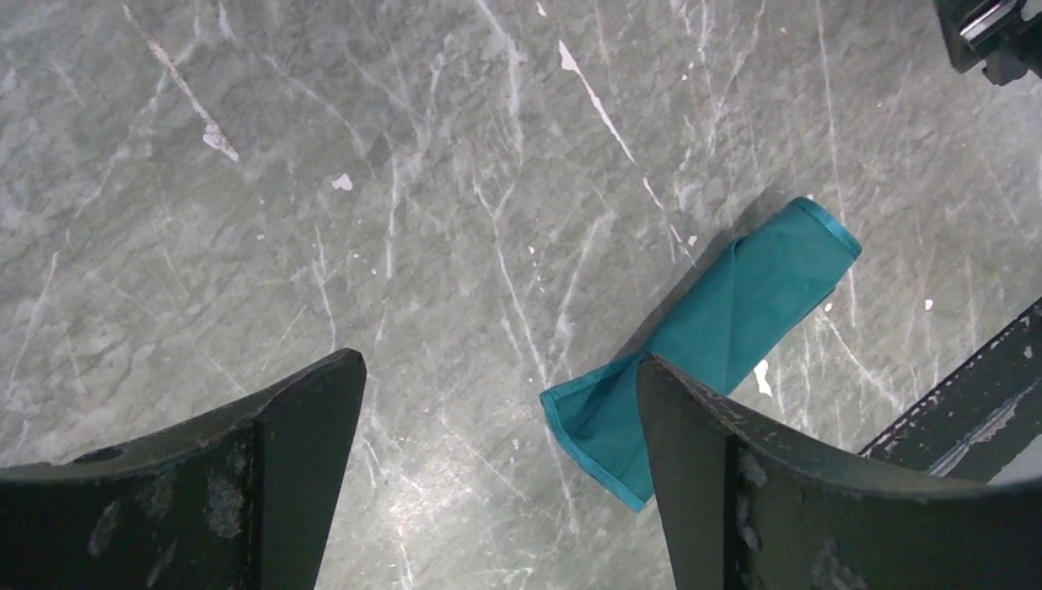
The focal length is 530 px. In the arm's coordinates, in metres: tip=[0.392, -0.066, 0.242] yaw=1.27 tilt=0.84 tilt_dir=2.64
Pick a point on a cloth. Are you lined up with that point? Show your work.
Cloth: pixel (779, 269)
Where the gripper would land, going straight down: (442, 300)
Gap right in the image ≈ 0.248 m
Gap up in the image ≈ 0.023 m
Image right, in the arm's axes = (cos(yaw), sin(yaw)) = (cos(1.27), sin(1.27)) = (0.296, 0.955)
Image up, in the arm's axes = (-sin(yaw), cos(yaw)) = (-0.955, 0.296)
Move = gap right × image right + gap up × image up = 0.248 × (0.296, 0.955) + 0.023 × (-0.955, 0.296) = (0.051, 0.244) m
Target = tip + move = (0.392, -0.066) + (0.051, 0.244) = (0.443, 0.178) m
Length of the move = √(0.051² + 0.244²) = 0.249 m
Lined up (within 0.02 m)? 0.249 ≥ 0.02, so no
